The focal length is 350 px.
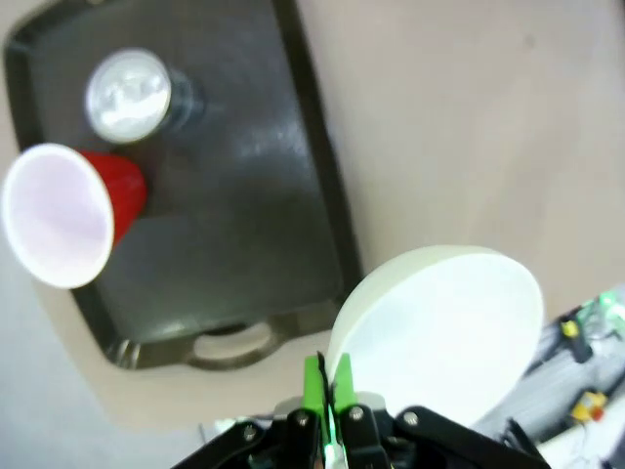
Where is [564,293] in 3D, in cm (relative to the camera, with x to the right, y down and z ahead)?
(40.3, 7.9, 44.1)

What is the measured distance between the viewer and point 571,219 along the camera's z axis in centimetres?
40.0

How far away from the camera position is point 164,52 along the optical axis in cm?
25.2

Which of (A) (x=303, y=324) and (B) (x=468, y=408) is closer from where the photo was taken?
(B) (x=468, y=408)

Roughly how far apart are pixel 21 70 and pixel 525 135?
0.534m

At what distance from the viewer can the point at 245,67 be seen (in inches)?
10.74

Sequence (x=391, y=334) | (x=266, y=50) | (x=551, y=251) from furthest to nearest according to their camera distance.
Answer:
(x=551, y=251) → (x=266, y=50) → (x=391, y=334)

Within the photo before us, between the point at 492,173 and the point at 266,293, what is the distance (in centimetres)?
27.9

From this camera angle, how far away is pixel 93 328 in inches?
12.31

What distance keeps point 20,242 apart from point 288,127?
9.40 inches

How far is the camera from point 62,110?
247 millimetres

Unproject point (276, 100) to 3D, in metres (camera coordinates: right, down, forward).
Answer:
(-0.024, -0.121, 0.286)

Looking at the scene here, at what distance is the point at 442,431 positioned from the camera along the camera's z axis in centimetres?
8.1

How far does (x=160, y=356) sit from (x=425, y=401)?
0.283m

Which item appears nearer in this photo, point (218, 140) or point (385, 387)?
point (385, 387)

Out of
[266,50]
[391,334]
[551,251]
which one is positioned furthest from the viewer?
[551,251]

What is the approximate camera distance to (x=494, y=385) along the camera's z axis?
15.9cm

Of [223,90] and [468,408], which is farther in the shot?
[223,90]

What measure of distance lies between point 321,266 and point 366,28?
23.1 cm

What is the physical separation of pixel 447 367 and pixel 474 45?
0.317 meters

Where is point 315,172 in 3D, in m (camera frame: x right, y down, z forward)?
(0.010, -0.062, 0.313)

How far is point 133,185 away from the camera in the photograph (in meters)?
0.262

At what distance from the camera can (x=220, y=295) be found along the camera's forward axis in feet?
1.101
